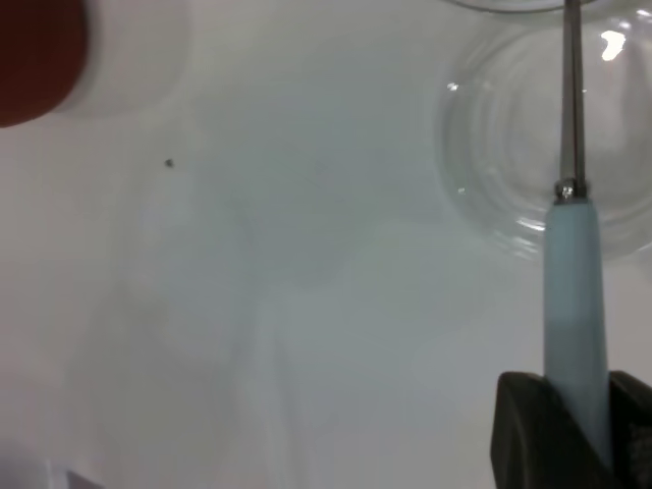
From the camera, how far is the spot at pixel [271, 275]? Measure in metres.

0.286 m

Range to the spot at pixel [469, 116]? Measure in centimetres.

22.0 cm

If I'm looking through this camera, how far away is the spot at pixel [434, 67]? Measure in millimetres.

219 mm

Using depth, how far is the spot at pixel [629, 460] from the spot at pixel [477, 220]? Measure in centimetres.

12.7 cm

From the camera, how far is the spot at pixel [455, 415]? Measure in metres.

0.269 m

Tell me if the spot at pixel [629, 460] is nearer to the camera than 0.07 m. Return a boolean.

false

